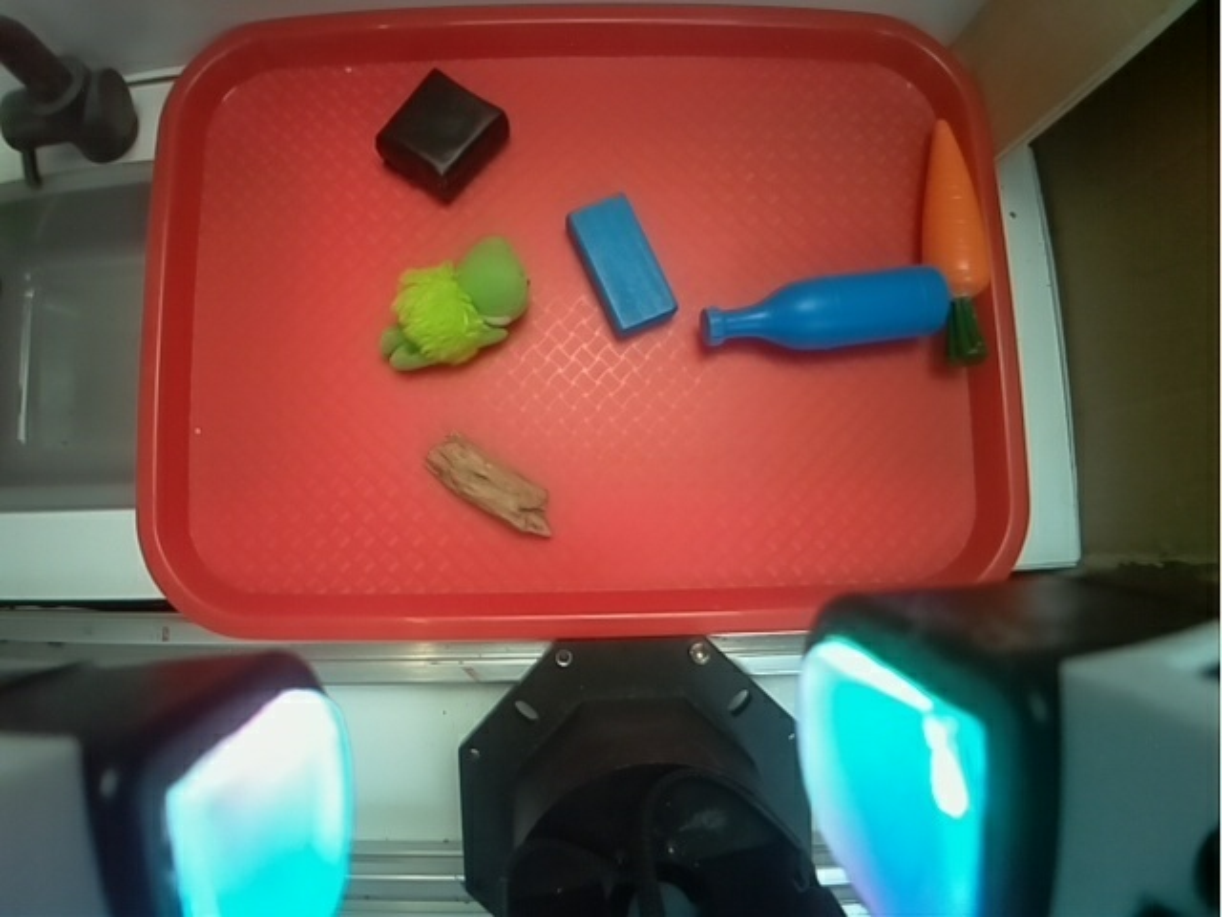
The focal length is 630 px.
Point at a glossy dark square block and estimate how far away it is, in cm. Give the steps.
Location: (442, 132)
Endpoints: (407, 178), (477, 95)
Apparent span = sqrt((477 - 407)^2 + (178 - 95)^2) = 109 px
True span: about 4.9 cm
Distance from the camera = focal length * true span / apparent span = 630 * 4.9 / 109 = 28.3 cm
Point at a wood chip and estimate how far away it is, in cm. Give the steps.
Location: (489, 486)
Endpoints: (432, 448), (549, 522)
Apparent span = sqrt((549 - 432)^2 + (522 - 448)^2) = 138 px
True span: about 6.1 cm
Distance from the camera = focal length * true span / apparent span = 630 * 6.1 / 138 = 27.8 cm
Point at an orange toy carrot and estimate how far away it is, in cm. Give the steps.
Location: (953, 214)
Endpoints: (923, 242), (986, 242)
Apparent span = 986 - 923 = 63 px
True span: about 2.8 cm
Distance from the camera = focal length * true span / apparent span = 630 * 2.8 / 63 = 28.0 cm
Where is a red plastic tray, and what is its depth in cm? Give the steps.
Location: (804, 497)
Endpoints: (145, 326), (1012, 316)
Apparent span = sqrt((1012 - 145)^2 + (326 - 316)^2) = 867 px
True span: about 40.0 cm
Distance from the camera = focal length * true span / apparent span = 630 * 40.0 / 867 = 29.1 cm
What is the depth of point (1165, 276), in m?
0.24
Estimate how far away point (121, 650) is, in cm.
27.9
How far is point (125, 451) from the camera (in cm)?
28.9
